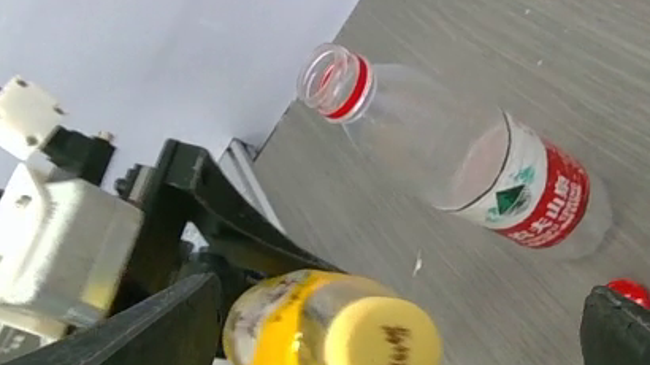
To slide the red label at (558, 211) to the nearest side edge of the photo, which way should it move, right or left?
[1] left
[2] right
2
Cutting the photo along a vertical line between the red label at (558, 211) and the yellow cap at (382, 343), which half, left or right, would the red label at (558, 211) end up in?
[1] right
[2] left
1
